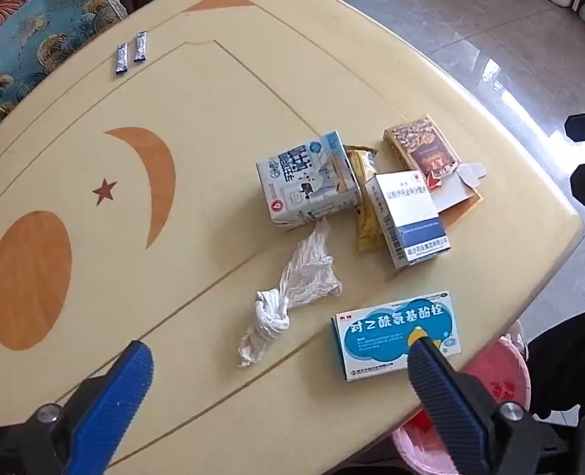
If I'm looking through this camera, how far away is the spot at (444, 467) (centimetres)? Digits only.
42.0
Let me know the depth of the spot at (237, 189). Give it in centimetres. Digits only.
35.7
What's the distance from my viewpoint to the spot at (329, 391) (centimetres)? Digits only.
28.7
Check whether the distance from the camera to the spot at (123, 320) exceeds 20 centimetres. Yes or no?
yes
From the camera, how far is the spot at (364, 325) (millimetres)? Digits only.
281
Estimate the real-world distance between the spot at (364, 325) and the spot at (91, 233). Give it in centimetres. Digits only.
32.7
